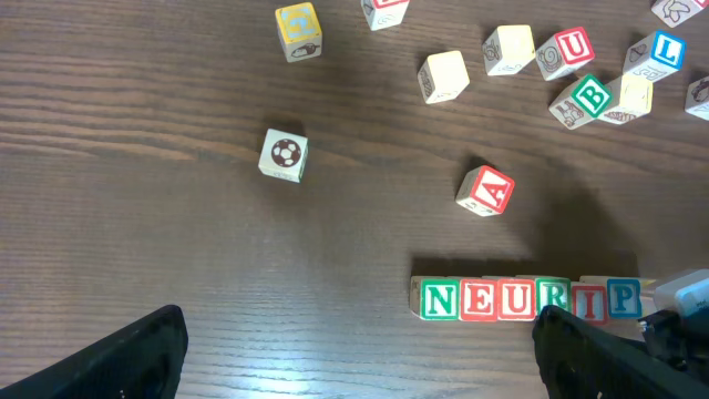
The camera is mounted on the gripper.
Question for the scene: gripper goes 33 centimetres ahead in its facing direction — is the cube still beyond it?
No

In this picture, the cube is left of the gripper or right?
To center on the cube, the arm must translate right.

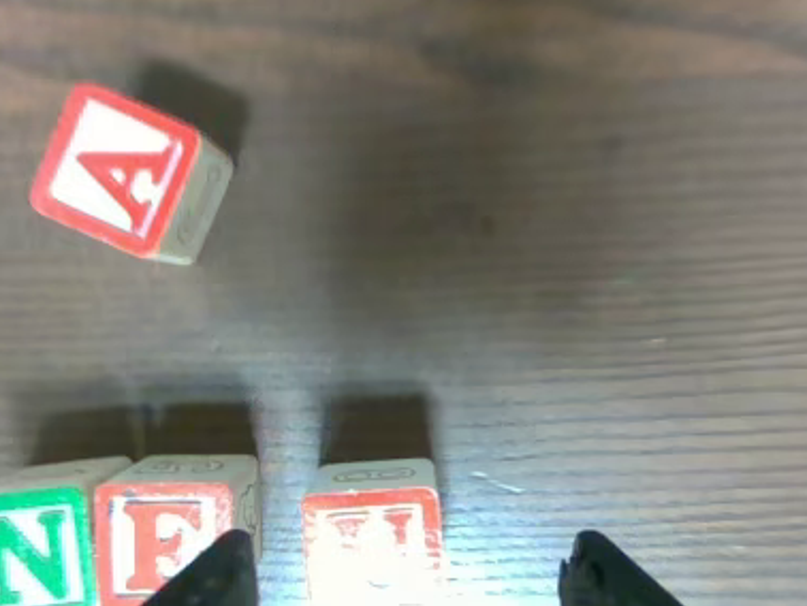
Question for the scene: gripper goes 20 centimetres ahead in its facing direction — is the block located at (133, 171) still beyond it?
No

In this picture, the block located at (133, 171) is left of the gripper or right?
To center on the block located at (133, 171), the arm must translate left.

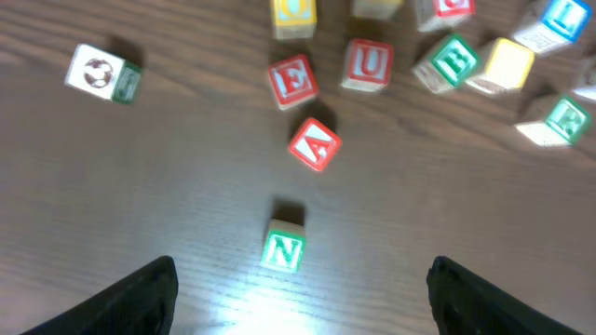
Question for the scene: gripper goes 10 centimetres ahead in its facing direction — is the plain yellow cube still beyond it?
Yes

In this picture, the plain yellow cube is left of the gripper or right?
To center on the plain yellow cube, the arm must translate right.

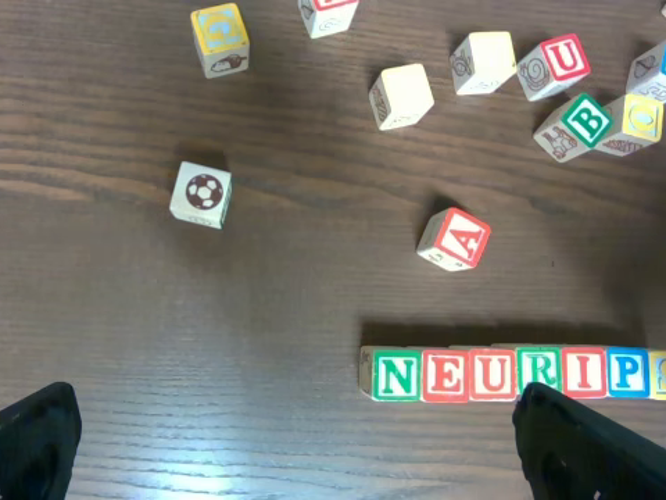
Question for the scene: gripper goes 10 centimetres ahead in its facing direction — is the cube located at (454, 239) still beyond it?
Yes

In this picture, the cube located at (454, 239) is left of the gripper or right?
To center on the cube located at (454, 239), the arm must translate right.

